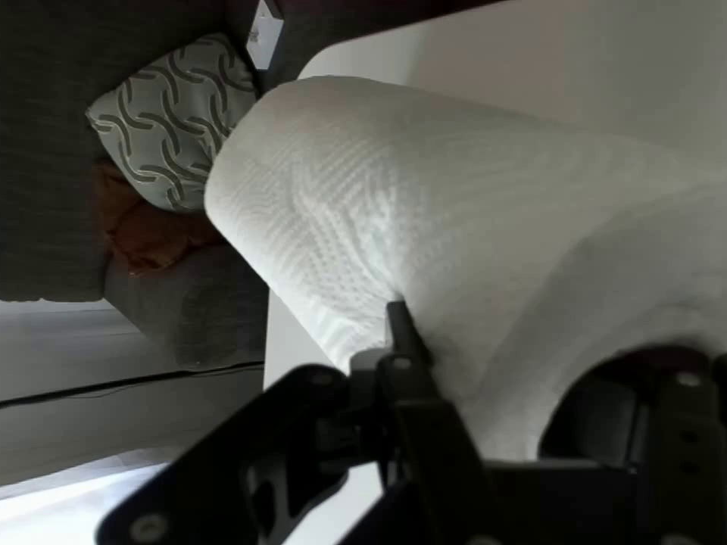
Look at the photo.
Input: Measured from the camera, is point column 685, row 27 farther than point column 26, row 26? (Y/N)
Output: N.
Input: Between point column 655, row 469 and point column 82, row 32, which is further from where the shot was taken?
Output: point column 82, row 32
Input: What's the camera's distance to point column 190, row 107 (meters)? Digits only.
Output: 1.32
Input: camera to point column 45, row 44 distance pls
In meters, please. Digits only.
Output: 1.35
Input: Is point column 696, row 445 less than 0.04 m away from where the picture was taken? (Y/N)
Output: N.
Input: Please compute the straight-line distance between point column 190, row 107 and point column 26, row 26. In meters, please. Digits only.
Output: 0.46
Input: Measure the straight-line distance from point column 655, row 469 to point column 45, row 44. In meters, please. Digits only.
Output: 1.62
